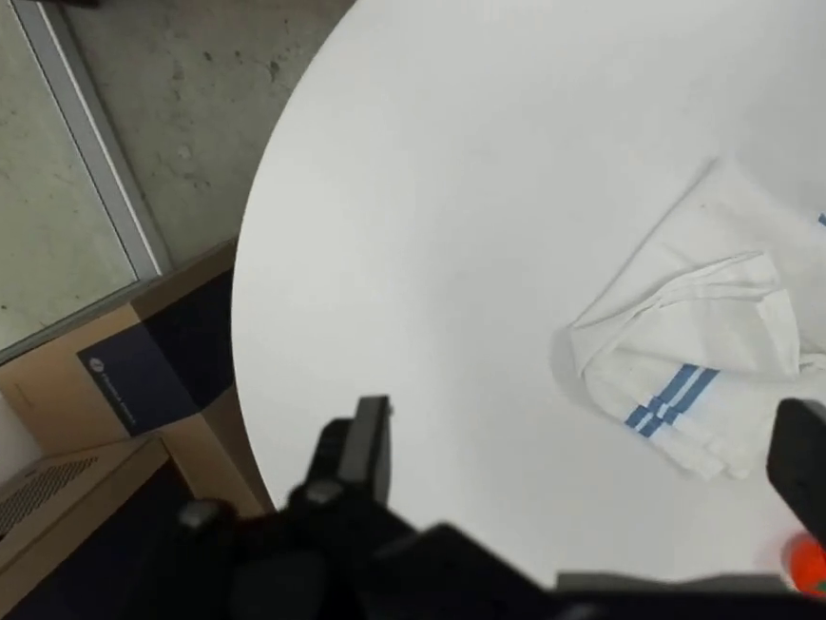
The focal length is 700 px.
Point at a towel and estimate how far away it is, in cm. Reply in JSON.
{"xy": [743, 310], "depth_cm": 48.9}
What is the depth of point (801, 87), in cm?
44.9
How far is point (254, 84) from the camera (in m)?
1.428
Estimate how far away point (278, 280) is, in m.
0.630
